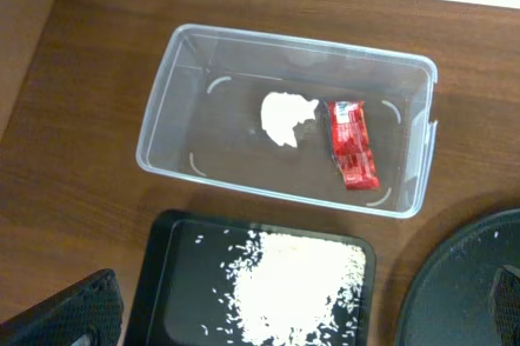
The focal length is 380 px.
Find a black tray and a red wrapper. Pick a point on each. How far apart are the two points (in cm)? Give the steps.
Black tray: at (175, 304), depth ≈ 47.0 cm
Red wrapper: at (351, 152), depth ≈ 49.8 cm
Offset across the image ≈ 28.9 cm
Depth offset = 49.8 − 47.0 = 2.8 cm
Distance = √(offset across the image² + depth offset²) = √(28.9² + 2.8²) = 29.0 cm
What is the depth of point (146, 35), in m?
0.583
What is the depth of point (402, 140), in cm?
51.1
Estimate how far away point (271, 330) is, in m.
0.456
